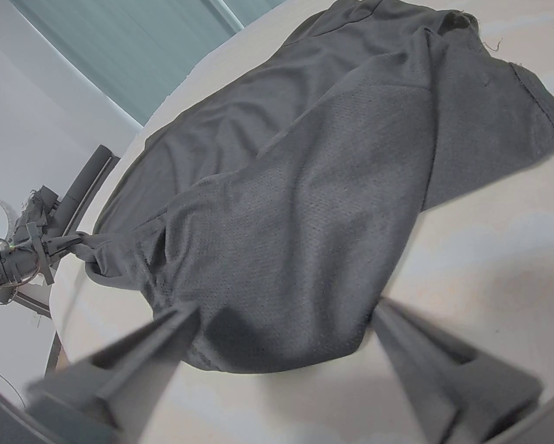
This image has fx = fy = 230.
> What's the depth of pixel (97, 96) in this frame?
a: 3.15 m b: 1.68 m
b
> Camera-to-pixel (471, 195) range?
a: 0.04 m b: 0.08 m
b
> Find how much deeper pixel (198, 378) is than pixel (341, 378) in this image.
a: 0.05 m b: 0.03 m c: 0.07 m d: 0.11 m
b
> I want to know how far pixel (237, 399) is from the camera.
a: 0.09 m b: 0.15 m
a
> Range to pixel (92, 89)?
a: 0.49 m b: 2.94 m c: 0.89 m d: 1.62 m
d
